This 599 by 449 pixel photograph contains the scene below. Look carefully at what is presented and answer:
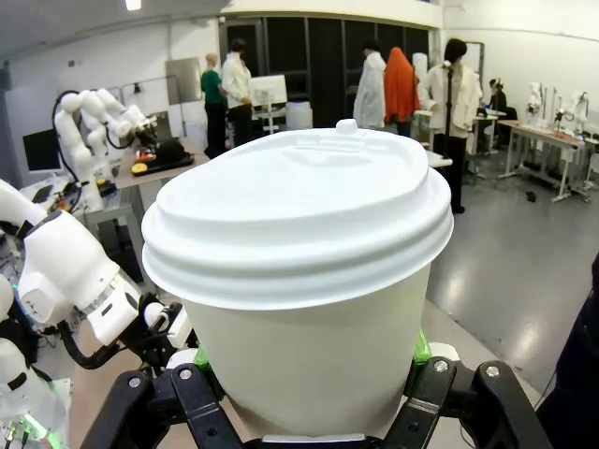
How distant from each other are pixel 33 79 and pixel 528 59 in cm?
902.6

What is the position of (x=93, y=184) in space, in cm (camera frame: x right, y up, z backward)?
(-124.3, 28.7, -177.8)

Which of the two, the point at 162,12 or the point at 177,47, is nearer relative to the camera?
the point at 162,12

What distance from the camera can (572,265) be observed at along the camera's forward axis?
88.13 inches

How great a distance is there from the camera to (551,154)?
3.941m

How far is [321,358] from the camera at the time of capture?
0.077 meters

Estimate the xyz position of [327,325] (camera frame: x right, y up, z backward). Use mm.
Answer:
(6, -20, -72)

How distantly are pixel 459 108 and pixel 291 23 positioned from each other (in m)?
4.602

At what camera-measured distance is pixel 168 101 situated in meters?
5.563

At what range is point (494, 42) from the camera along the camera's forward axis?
5.397 metres

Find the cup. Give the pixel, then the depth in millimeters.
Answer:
(309,281), 65 millimeters

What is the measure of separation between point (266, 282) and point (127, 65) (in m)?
6.437

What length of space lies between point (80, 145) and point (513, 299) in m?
2.924

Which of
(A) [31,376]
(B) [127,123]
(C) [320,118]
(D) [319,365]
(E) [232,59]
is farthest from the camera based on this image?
(C) [320,118]

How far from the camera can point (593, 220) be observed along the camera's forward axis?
2.935 metres

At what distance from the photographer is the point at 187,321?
406 mm

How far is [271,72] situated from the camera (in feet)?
19.809

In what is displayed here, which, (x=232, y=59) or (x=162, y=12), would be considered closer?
(x=232, y=59)
